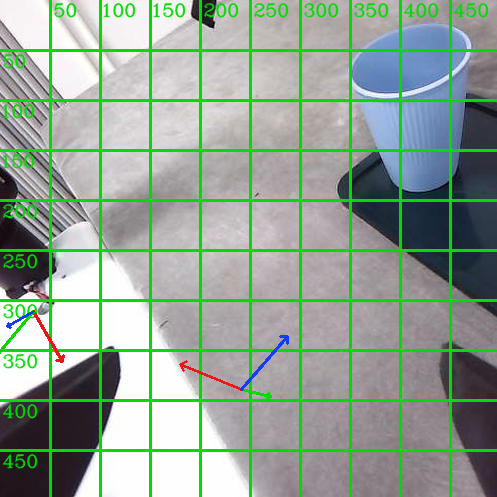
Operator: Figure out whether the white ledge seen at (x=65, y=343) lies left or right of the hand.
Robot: left
